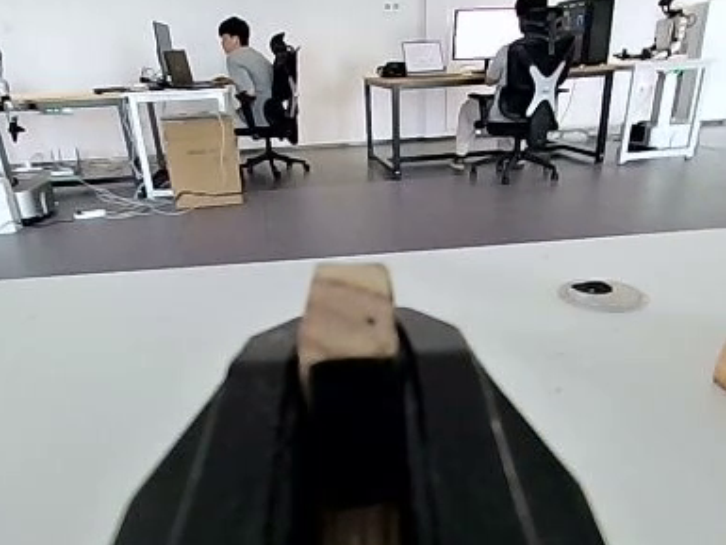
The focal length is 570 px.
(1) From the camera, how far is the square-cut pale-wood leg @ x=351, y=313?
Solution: 8.0 centimetres
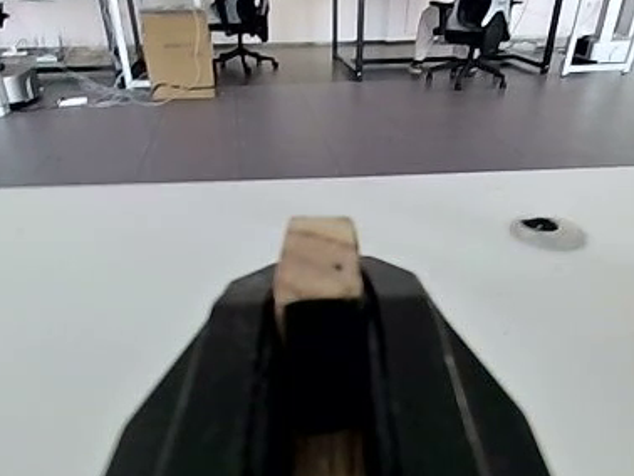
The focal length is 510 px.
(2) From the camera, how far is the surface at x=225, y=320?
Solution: 7.1 centimetres
